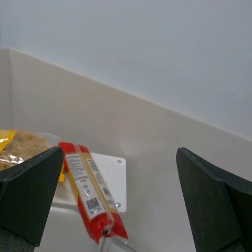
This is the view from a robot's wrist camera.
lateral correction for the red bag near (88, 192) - Left by 77 millimetres.
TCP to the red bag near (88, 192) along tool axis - 89 millimetres.
